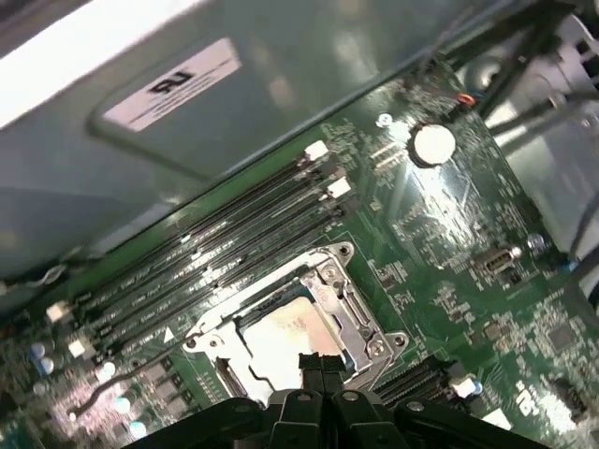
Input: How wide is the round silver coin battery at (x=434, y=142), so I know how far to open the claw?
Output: 2.1 cm
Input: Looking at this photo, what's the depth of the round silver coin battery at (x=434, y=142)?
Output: 18.6 cm
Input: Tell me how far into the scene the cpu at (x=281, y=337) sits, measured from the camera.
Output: 18.8 cm
